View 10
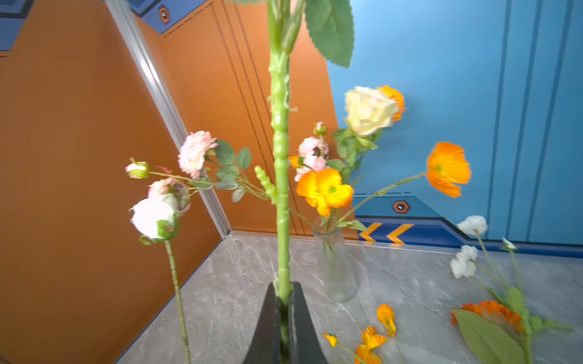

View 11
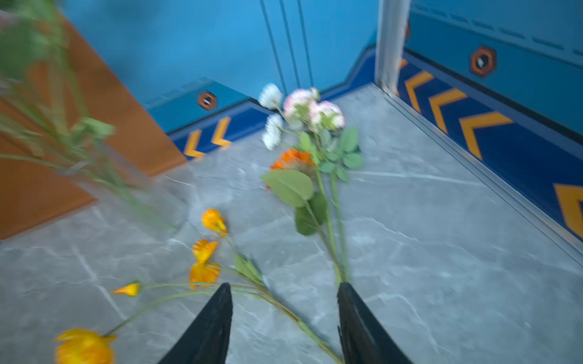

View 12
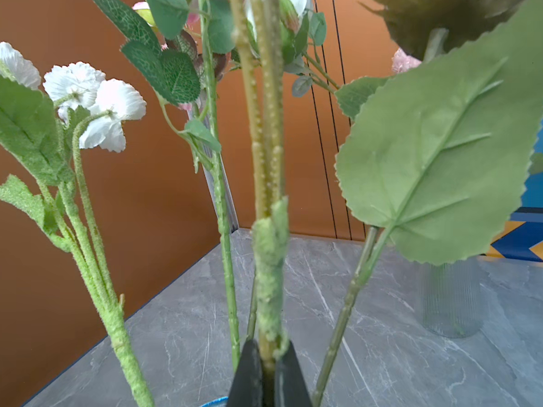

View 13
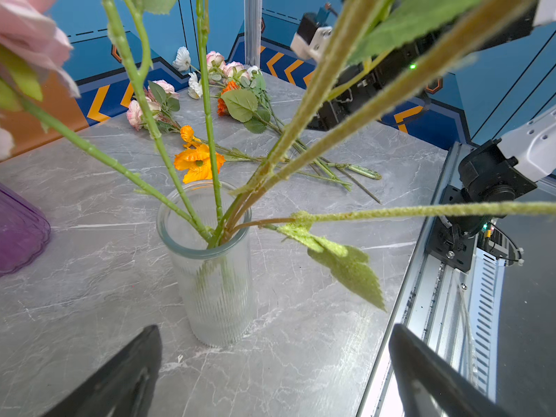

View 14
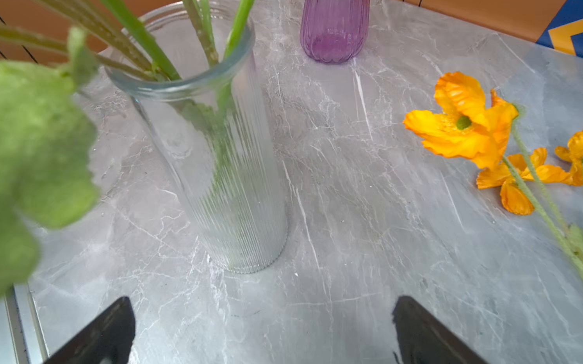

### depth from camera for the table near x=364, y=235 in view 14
27.6cm

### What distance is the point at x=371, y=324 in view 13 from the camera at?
33.2cm

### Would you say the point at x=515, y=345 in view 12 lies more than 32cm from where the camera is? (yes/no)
yes

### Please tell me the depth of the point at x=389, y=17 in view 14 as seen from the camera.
49.1cm

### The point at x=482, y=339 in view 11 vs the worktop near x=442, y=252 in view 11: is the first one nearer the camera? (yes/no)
yes

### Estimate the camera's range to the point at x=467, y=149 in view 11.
41.1cm

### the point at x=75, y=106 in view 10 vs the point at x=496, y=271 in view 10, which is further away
the point at x=75, y=106 in view 10

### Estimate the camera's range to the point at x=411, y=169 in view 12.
12.4cm

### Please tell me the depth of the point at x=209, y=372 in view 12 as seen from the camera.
47.8cm

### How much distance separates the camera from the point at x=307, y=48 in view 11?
47.6cm

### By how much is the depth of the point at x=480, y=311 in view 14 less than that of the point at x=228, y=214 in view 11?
17.1cm

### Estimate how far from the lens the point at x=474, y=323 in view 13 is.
34.9cm

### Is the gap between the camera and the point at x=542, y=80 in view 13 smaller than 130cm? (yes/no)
yes

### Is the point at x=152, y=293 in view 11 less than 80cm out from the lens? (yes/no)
yes

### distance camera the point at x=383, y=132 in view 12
12.4cm

